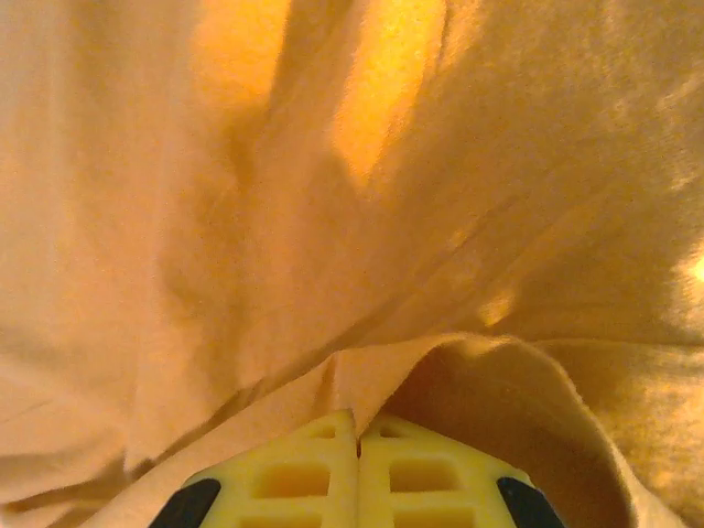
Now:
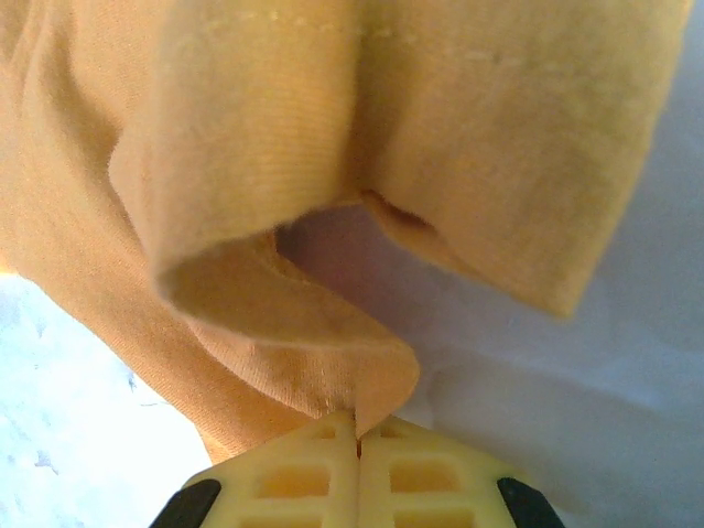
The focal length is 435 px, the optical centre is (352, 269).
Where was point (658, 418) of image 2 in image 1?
out of view
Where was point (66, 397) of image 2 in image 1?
out of view
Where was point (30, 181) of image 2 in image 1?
out of view
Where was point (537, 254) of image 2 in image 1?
out of view
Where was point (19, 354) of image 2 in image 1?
out of view
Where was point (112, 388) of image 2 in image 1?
out of view
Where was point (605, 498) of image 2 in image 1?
out of view
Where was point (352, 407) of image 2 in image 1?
moved
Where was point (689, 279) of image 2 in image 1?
out of view
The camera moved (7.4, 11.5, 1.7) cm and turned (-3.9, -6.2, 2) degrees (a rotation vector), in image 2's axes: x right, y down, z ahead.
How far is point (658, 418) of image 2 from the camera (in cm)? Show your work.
Same point in image 1: out of view, so can't triangulate
Depth by eye ≈ 6.3 cm
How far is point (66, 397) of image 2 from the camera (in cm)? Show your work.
Same point in image 1: out of view, so can't triangulate
Depth by eye ≈ 17.0 cm
